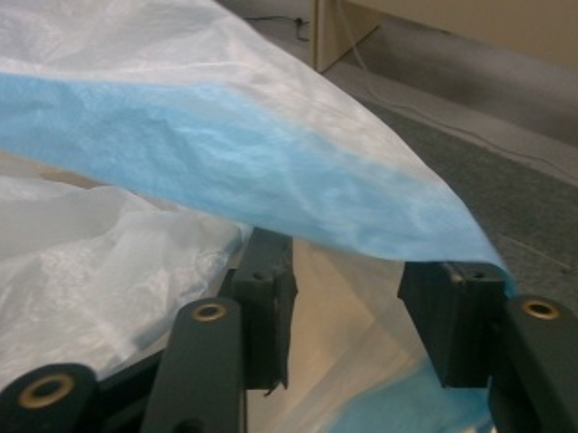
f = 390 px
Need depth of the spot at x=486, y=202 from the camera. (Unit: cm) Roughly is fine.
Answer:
Roughly 124 cm from the viewpoint.
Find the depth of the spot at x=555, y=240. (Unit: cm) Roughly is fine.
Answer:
Roughly 114 cm.
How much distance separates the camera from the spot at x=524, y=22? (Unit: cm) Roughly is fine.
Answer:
114 cm from the camera.
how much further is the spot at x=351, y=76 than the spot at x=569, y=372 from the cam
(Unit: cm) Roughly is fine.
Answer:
Approximately 164 cm.
